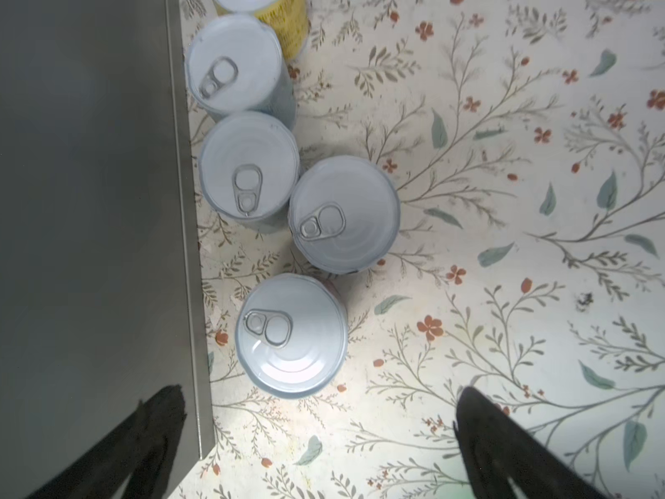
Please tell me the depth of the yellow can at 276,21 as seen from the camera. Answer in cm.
22cm
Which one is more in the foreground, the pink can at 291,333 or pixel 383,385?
The pink can at 291,333
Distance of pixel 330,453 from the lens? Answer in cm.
23cm
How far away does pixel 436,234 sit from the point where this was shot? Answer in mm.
243mm
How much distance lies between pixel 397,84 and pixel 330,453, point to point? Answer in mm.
304mm
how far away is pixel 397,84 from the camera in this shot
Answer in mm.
256mm
